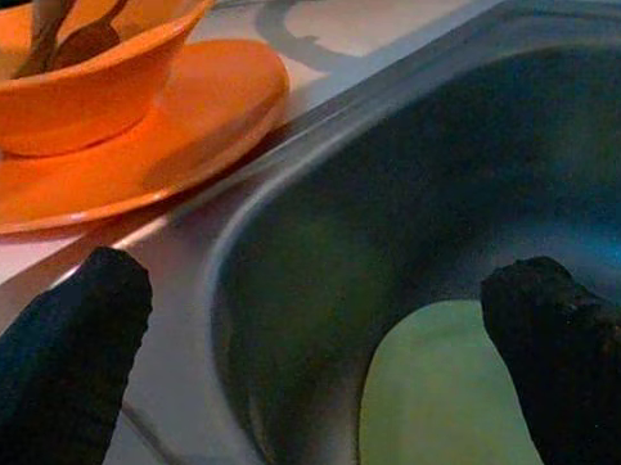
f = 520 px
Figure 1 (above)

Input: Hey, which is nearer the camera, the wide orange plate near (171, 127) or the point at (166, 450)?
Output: the point at (166, 450)
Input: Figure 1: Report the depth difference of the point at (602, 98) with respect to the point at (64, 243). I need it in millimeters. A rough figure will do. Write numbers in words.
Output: one hundred thirty-one millimetres
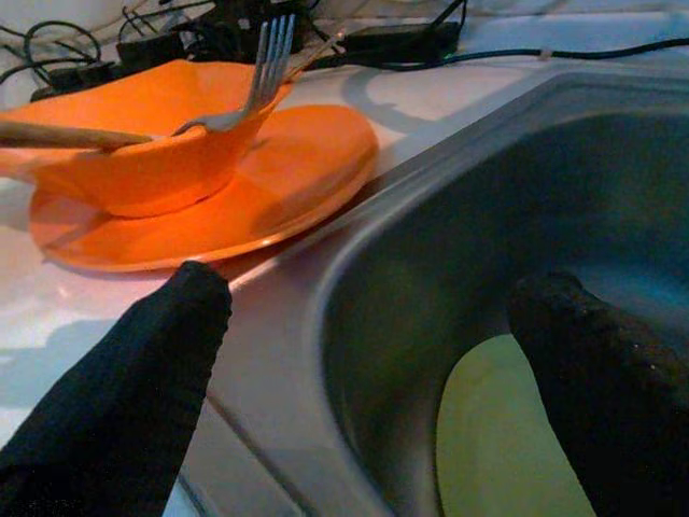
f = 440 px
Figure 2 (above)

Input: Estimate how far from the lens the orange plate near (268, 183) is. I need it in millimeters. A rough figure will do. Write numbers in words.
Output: two hundred eighty-four millimetres
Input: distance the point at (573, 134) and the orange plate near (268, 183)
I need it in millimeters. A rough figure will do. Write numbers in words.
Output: two hundred thirty-four millimetres
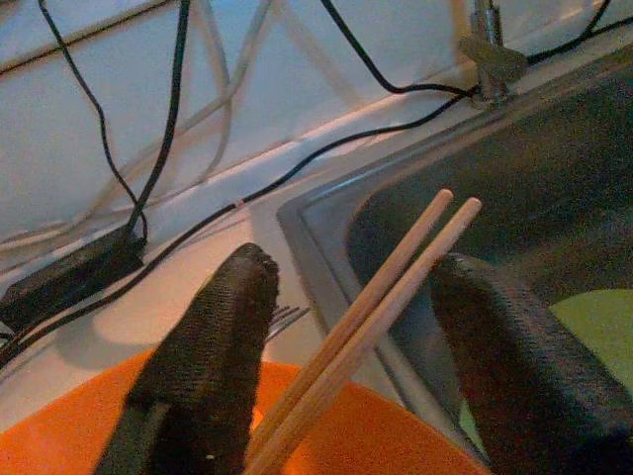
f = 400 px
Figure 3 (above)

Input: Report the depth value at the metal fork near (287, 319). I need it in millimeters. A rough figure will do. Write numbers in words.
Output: two hundred sixty-four millimetres
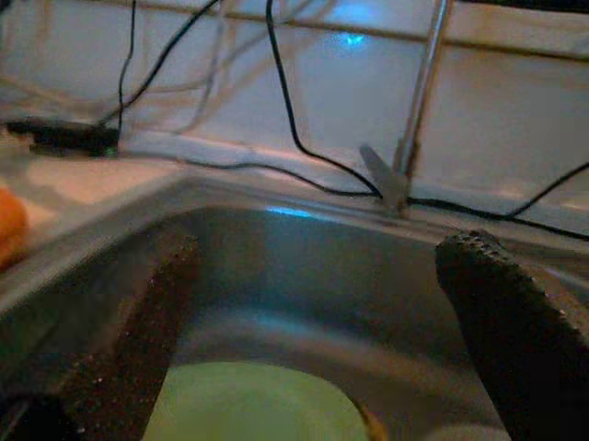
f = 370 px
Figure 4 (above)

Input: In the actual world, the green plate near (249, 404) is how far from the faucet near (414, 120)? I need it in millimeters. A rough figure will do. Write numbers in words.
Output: three hundred forty-eight millimetres
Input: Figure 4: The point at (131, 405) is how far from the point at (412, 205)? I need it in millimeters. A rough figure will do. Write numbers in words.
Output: four hundred sixty-one millimetres
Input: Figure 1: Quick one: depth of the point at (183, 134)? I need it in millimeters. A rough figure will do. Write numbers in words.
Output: two hundred eighty-three millimetres
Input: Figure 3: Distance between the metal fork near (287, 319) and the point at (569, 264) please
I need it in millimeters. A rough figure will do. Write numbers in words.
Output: three hundred forty millimetres
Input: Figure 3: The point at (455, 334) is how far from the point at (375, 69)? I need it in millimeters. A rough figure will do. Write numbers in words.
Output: three hundred sixteen millimetres
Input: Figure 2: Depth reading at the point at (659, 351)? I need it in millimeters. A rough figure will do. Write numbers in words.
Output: sixty-five millimetres
